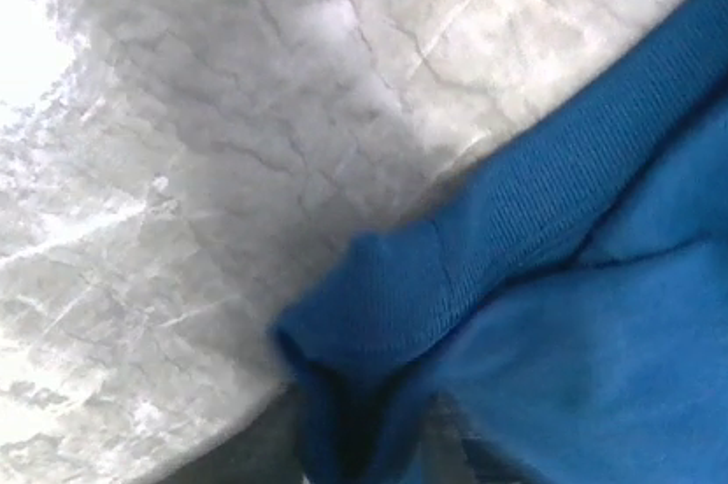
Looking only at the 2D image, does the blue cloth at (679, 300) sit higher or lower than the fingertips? higher
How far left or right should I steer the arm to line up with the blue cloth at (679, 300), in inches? right 2.6in
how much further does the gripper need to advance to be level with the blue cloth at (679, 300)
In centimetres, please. 1.1cm
